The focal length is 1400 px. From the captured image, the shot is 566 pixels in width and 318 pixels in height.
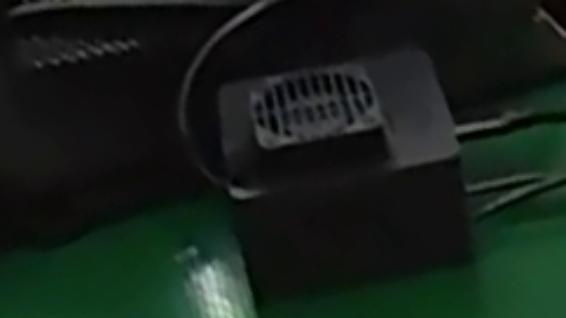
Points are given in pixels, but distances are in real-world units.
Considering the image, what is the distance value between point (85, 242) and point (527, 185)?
161 mm

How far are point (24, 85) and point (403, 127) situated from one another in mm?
150

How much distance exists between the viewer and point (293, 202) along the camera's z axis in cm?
44.5

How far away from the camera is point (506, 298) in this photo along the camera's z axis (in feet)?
1.557

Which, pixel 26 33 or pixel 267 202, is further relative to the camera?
pixel 26 33

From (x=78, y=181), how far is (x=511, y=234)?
15.5 cm

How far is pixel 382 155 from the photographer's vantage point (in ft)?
1.462

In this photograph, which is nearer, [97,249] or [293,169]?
[293,169]

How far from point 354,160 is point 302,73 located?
0.049 metres

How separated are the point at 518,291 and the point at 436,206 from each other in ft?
0.147

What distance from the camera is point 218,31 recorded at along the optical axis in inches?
18.16

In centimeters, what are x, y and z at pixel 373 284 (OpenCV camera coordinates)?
(3.0, 4.2, 47.3)

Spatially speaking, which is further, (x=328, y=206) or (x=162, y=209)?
(x=162, y=209)

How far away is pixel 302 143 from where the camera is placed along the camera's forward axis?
0.443 metres

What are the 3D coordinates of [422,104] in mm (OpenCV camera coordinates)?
(48, -19, 481)

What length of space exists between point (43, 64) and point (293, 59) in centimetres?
9.5

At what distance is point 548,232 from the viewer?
48.4 cm

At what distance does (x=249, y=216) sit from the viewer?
1.457 ft

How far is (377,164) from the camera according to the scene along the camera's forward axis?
0.446 m

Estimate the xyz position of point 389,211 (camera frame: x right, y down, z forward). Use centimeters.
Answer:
(3.5, 1.7, 45.7)

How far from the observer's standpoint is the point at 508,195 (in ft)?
1.580
